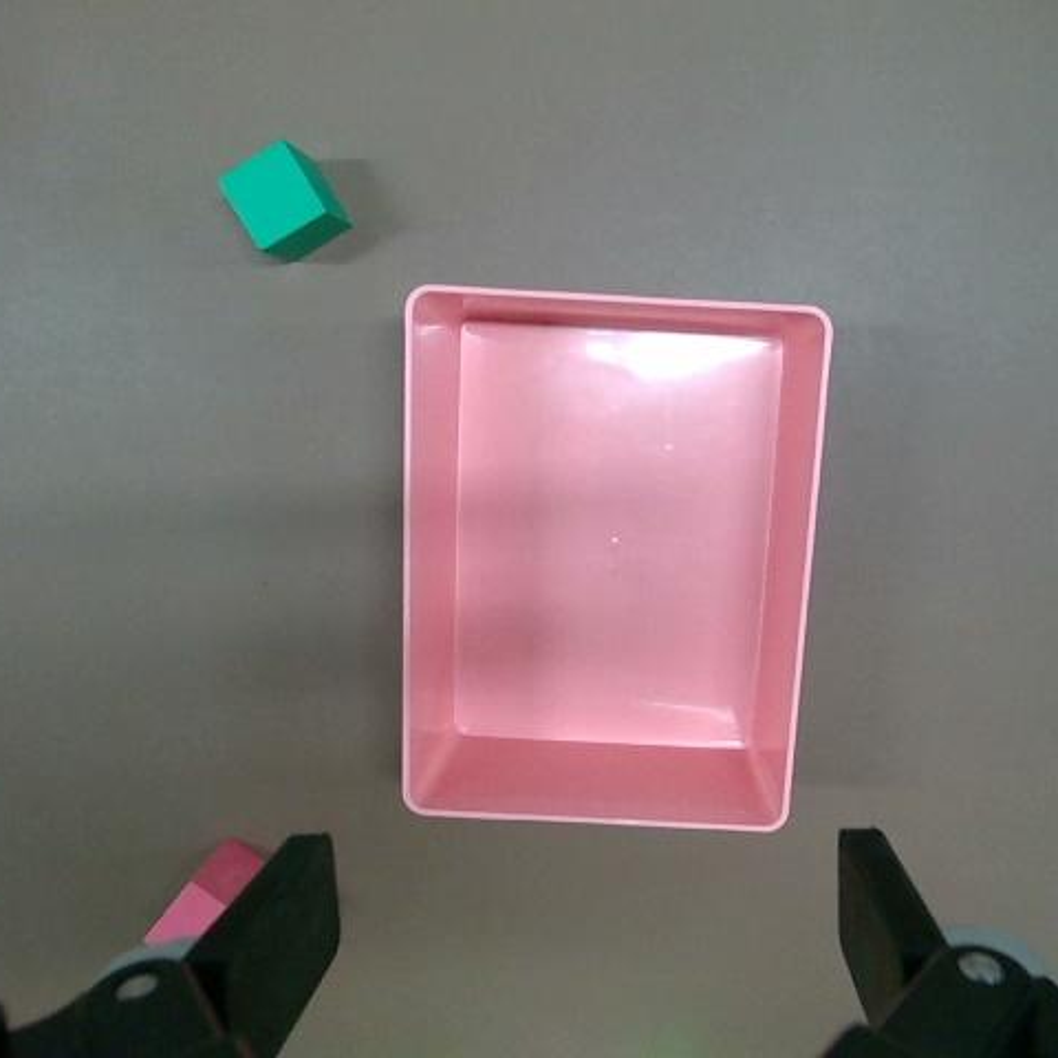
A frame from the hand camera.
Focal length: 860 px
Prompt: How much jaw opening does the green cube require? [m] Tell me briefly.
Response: The green cube is roughly 0.060 metres across.

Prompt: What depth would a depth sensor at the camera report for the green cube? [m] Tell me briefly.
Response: The green cube is at a depth of 0.520 metres.

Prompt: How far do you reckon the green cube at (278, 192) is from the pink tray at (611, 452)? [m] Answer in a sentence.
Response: The green cube at (278, 192) and the pink tray at (611, 452) sit about 0.265 metres from each other.

